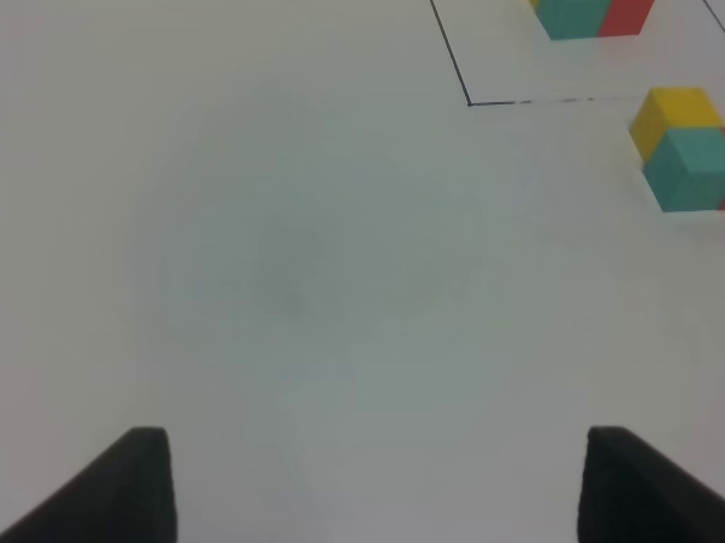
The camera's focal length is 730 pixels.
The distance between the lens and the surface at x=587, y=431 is thirty-eight centimetres.
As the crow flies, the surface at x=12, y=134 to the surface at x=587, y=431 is thirty-nine centimetres.
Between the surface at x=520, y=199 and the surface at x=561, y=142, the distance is seven centimetres.
